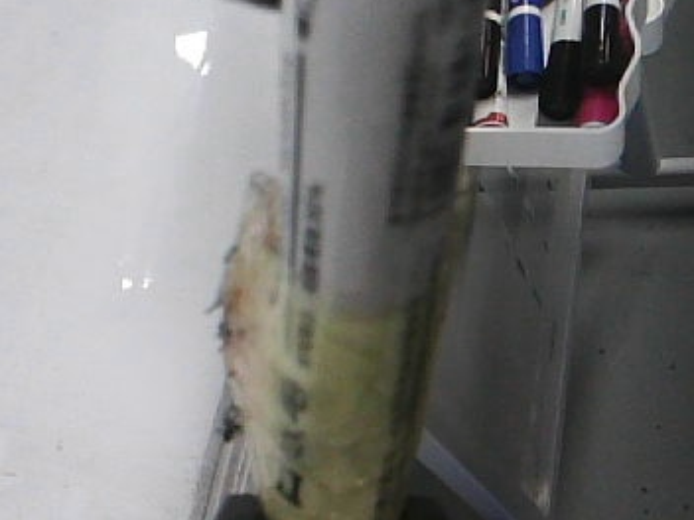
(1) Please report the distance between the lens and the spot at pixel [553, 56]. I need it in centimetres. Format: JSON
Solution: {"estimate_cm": 42.8}
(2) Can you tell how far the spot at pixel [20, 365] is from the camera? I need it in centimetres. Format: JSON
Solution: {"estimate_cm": 19.3}
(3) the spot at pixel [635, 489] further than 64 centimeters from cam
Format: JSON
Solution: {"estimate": true}
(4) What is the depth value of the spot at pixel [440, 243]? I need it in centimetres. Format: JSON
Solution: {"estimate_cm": 8.2}
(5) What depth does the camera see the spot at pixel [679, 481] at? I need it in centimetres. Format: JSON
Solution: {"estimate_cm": 97.9}
